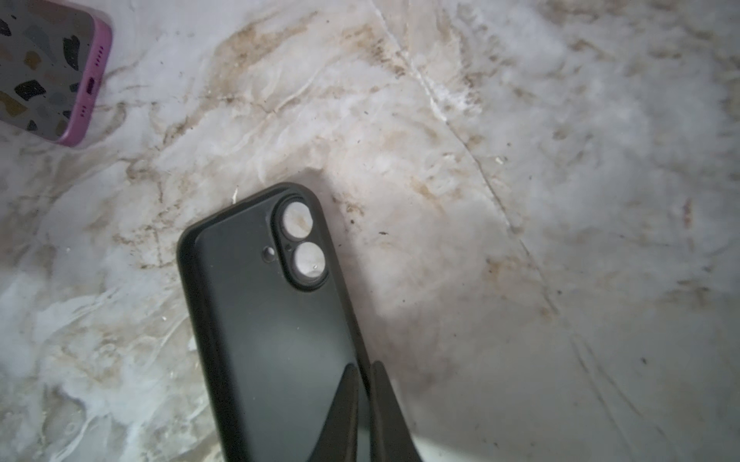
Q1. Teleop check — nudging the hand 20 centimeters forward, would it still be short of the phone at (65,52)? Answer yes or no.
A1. no

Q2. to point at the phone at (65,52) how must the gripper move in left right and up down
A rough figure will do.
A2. 16 centimeters left, then 11 centimeters up

